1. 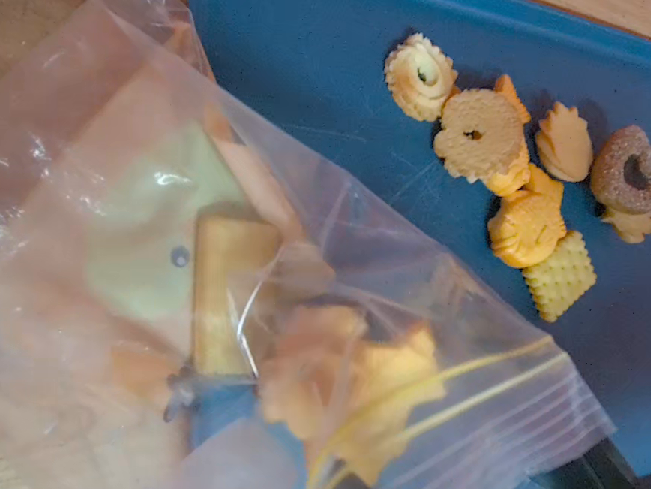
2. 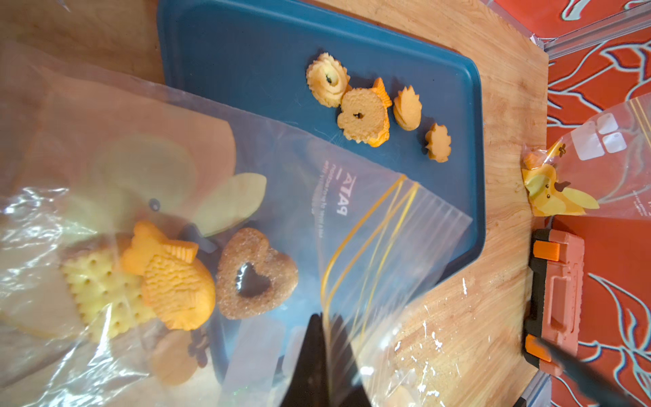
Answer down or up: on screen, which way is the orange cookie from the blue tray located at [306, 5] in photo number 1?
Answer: down
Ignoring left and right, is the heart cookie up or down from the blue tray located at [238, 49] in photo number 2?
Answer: down
